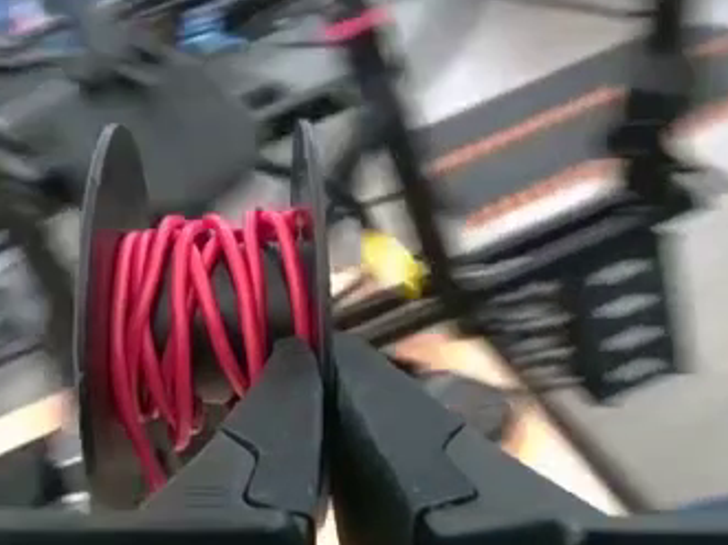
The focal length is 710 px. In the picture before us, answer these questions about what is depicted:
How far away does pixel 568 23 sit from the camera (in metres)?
3.981

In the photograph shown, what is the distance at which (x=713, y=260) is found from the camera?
6.295 ft

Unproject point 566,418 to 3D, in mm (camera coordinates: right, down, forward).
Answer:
(160, 117, 608)

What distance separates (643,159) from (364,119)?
30.9cm

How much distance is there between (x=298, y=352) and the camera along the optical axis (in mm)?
97

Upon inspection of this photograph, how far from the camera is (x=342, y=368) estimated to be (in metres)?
0.092

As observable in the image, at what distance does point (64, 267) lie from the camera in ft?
1.951

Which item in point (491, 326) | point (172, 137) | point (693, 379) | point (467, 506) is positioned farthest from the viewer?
point (693, 379)

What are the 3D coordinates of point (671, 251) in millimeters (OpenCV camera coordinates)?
(313, -23, 783)

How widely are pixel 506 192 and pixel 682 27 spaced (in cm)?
190.2

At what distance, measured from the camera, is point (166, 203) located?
9.33 inches

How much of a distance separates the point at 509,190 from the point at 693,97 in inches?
74.04

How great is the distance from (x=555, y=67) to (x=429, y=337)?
3.008 m

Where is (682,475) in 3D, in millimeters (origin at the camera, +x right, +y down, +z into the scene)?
(577, 372, 1413)

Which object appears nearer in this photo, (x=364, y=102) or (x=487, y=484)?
(x=487, y=484)

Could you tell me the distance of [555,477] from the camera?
562mm

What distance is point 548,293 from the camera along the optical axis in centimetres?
79.2

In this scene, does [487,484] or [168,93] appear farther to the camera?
[168,93]

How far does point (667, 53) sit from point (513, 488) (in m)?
0.726

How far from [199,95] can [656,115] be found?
592 mm

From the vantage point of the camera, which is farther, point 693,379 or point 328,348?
point 693,379

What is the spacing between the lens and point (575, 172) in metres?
2.542

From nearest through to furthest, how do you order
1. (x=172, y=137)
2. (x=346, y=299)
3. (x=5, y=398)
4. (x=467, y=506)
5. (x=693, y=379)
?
(x=467, y=506)
(x=172, y=137)
(x=346, y=299)
(x=693, y=379)
(x=5, y=398)
